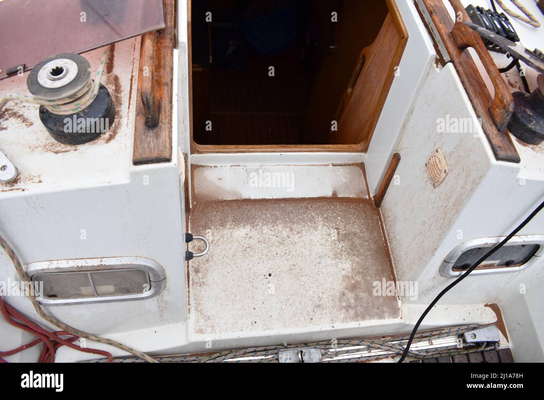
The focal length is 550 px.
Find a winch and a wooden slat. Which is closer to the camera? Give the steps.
Winch: at (71, 99), depth ≈ 101.5 cm
Wooden slat: at (386, 180), depth ≈ 151.9 cm
Compare the depths: 101.5 < 151.9
Answer: winch
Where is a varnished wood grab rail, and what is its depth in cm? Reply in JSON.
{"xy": [491, 67], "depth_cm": 116.6}
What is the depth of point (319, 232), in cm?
154.4
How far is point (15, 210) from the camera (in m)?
1.03
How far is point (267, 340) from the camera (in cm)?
139.8
